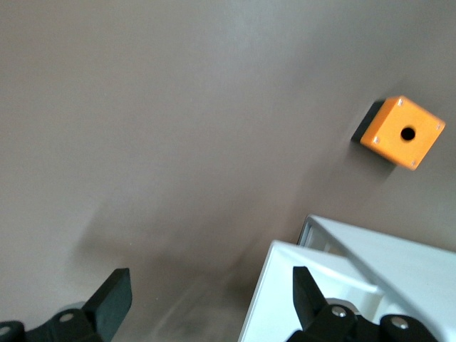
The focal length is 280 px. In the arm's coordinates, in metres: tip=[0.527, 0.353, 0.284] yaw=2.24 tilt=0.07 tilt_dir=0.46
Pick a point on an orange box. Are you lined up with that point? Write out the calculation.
Orange box: at (397, 128)
Going straight down, the gripper lands at: (223, 176)
Gap right in the picture: about 0.240 m
Gap up in the picture: about 0.078 m
Picture right, in the arm's axes = (cos(yaw), sin(yaw)) = (cos(2.24), sin(2.24)) = (-0.620, 0.784)
Picture up, in the arm's axes = (-sin(yaw), cos(yaw)) = (-0.784, -0.620)
Move = gap right * picture right + gap up * picture up = 0.240 * (-0.620, 0.784) + 0.078 * (-0.784, -0.620) = (-0.210, 0.140) m
New position = tip + move = (0.527, 0.353) + (-0.210, 0.140) = (0.317, 0.493) m
Length of the move = sqrt((-0.210)^2 + 0.140^2) = 0.252 m
Lined up (within 0.02 m)? 0.252 >= 0.02, so no
